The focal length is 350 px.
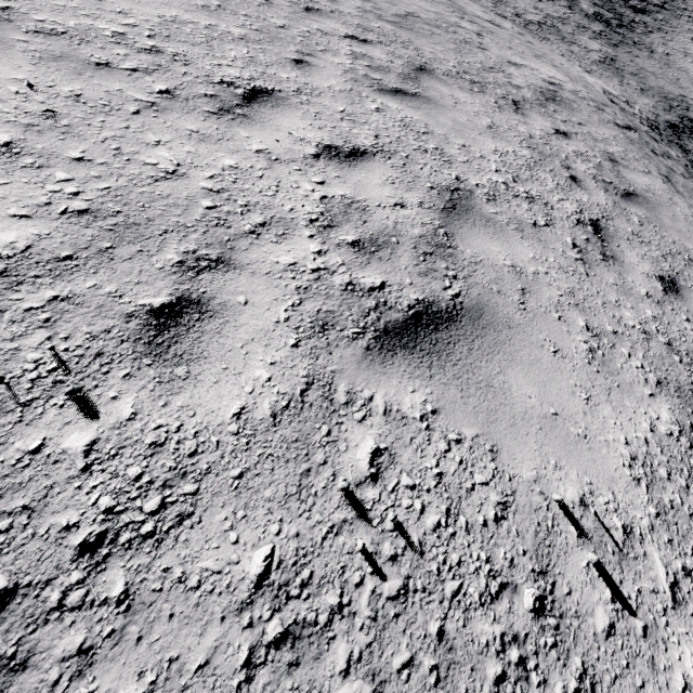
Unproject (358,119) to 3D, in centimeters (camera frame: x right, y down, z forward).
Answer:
(13, -244, 372)

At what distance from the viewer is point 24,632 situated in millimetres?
891

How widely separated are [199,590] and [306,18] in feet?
24.1

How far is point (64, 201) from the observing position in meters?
1.82

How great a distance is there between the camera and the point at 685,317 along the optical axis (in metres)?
3.74

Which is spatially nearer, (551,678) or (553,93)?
(551,678)

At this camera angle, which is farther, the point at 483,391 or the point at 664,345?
the point at 664,345

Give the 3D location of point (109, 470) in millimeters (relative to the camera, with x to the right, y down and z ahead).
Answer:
(-787, 412, 1152)

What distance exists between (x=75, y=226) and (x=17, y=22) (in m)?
2.51

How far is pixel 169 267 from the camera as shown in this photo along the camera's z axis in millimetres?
1765

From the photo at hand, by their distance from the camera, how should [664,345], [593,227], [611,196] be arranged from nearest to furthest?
[664,345], [593,227], [611,196]

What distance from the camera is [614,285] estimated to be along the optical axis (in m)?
3.52

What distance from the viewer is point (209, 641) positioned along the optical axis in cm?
100

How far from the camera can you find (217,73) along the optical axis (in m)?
3.30

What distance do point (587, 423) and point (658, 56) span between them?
53541 mm

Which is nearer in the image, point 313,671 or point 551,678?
point 313,671

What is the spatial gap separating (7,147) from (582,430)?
369 centimetres

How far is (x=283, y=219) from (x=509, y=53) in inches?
480

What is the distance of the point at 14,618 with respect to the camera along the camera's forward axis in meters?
0.90

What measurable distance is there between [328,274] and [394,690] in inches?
73.3

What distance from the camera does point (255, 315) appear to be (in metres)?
1.75

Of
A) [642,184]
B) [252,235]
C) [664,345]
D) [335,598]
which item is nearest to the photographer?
[335,598]

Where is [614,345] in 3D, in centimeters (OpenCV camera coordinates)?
(221, 0, 286)
